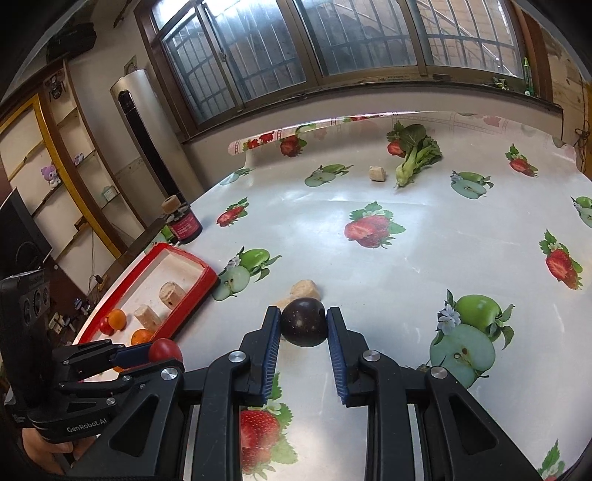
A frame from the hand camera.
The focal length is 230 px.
Query: Which one's nearer, point (143, 258) or point (465, 209)?
[a] point (465, 209)
[b] point (143, 258)
Result: a
Query: please estimate depth for point (236, 268)
[a] 29.7 centimetres
[b] 53.8 centimetres
Result: a
Query: Is it point (398, 197) or point (117, 243) that's closer to the camera?
[a] point (117, 243)
[b] point (398, 197)
Result: b
Query: Less than 40 centimetres from the camera: is that where point (383, 233) is?
[a] Yes
[b] No
Result: a
